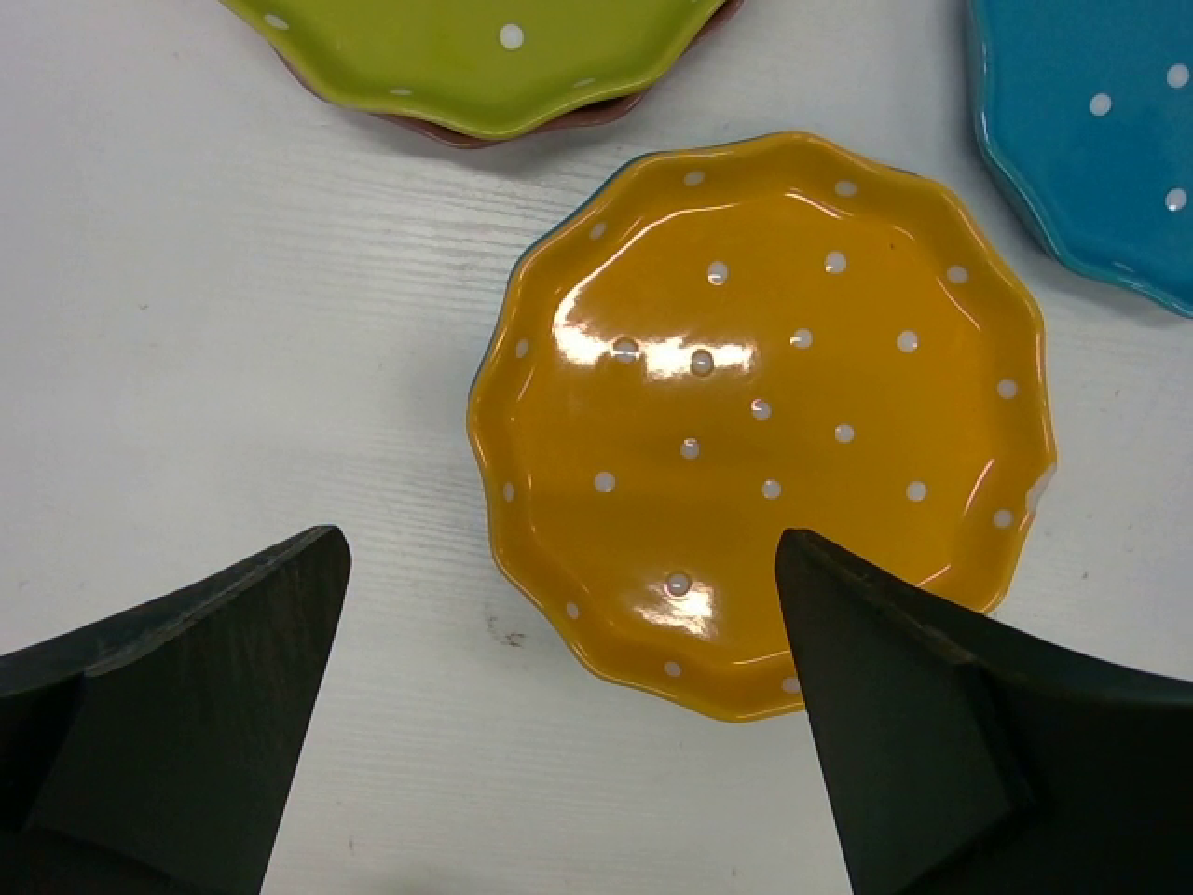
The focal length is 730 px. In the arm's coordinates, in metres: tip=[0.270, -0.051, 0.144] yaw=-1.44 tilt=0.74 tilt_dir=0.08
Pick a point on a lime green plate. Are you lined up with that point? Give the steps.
Lime green plate: pixel (491, 69)
Going straight down, the gripper lands at: (558, 465)
Offset right in the image ≈ -0.022 m
Offset up in the image ≈ 0.127 m
Image right, in the arm's axes = (cos(yaw), sin(yaw)) = (cos(-1.44), sin(-1.44)) = (0.130, -0.991)
Image up, in the arm's axes = (-sin(yaw), cos(yaw)) = (0.991, 0.130)
Move = offset right * image right + offset up * image up = -0.022 * (0.130, -0.991) + 0.127 * (0.991, 0.130) = (0.123, 0.038) m
New position = tip + move = (0.270, -0.051) + (0.123, 0.038) = (0.393, -0.013) m
Distance to move = sqrt(0.123^2 + 0.038^2) = 0.129 m
Lined up (within 0.02 m)? 0.129 >= 0.02, so no
